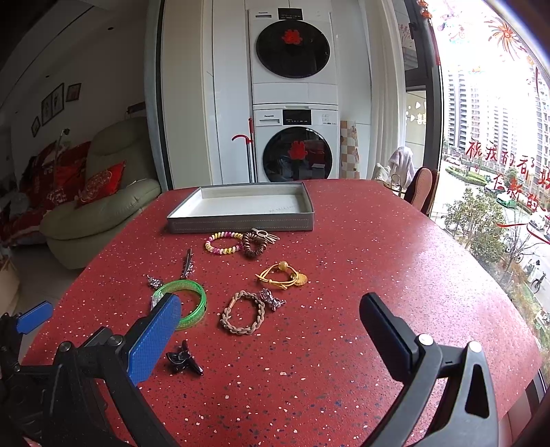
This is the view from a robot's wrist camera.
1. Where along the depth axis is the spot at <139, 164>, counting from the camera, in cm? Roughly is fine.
131
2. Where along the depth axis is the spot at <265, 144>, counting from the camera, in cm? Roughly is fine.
137
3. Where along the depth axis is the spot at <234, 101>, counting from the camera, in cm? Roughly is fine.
124
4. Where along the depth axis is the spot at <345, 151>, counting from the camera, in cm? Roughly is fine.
144
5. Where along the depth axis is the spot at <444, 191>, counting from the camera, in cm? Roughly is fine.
116
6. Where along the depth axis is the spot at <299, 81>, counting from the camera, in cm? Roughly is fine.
114
